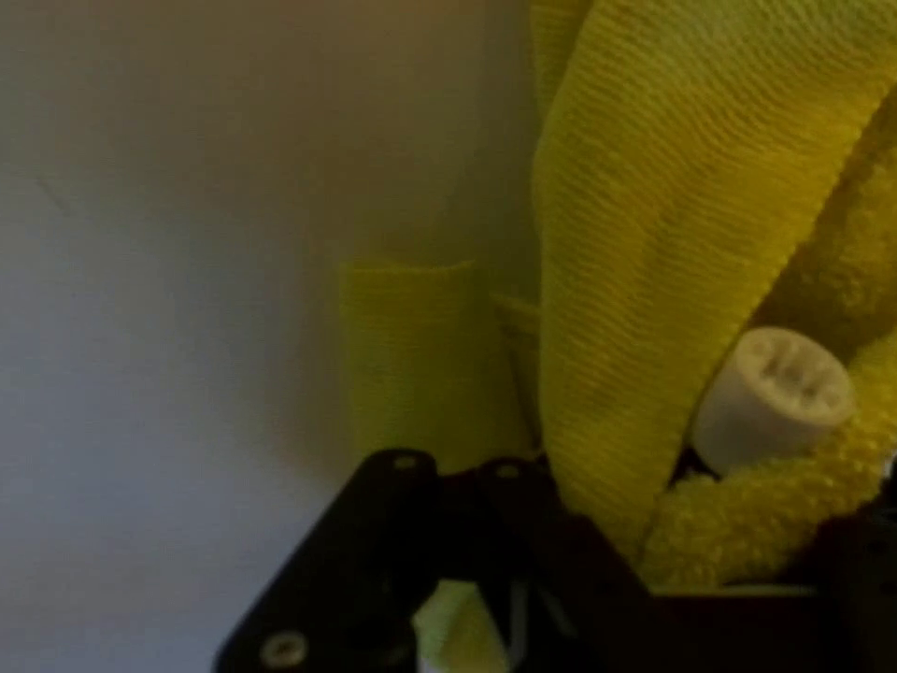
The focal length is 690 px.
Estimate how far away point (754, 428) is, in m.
0.120
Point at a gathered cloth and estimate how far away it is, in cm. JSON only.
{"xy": [653, 280], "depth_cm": 12.7}
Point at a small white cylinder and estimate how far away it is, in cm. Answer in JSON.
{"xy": [775, 398], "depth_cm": 11.7}
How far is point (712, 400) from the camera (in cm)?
12.4
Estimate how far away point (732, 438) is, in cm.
12.4
